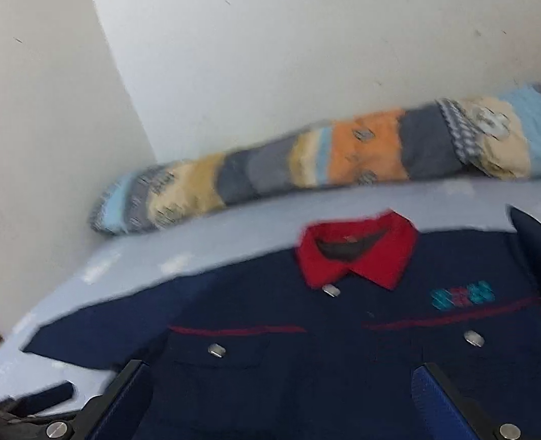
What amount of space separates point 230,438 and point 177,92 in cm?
136.3

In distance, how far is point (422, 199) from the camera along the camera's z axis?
0.530m

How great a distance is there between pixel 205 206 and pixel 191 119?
0.641 metres

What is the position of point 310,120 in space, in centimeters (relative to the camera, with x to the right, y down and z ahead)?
(15.0, -39.2, 117.0)

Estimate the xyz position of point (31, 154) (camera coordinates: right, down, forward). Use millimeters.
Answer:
(-859, -280, 875)

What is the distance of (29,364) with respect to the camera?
467 mm

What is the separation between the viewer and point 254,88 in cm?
117.9

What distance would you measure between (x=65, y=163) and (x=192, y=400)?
3.666ft

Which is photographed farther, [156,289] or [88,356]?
[156,289]

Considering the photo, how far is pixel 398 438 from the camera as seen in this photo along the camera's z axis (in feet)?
0.536

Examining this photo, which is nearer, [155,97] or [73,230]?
[73,230]

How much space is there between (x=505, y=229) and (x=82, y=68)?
154.7cm

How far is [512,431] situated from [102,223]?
1210 millimetres

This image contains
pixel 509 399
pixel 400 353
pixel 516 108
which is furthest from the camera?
pixel 516 108

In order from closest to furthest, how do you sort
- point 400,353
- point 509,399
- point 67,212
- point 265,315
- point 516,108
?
point 509,399 → point 400,353 → point 265,315 → point 516,108 → point 67,212

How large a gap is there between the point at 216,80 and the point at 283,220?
85.4 centimetres

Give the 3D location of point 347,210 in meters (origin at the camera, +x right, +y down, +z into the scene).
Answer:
(0.146, -0.020, 0.587)

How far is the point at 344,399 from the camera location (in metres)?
0.214

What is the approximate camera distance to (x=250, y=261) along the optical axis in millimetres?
505

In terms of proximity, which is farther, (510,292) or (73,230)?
(73,230)

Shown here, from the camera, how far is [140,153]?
1.387 meters

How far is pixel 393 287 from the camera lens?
31.9cm

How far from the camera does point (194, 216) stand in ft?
2.984
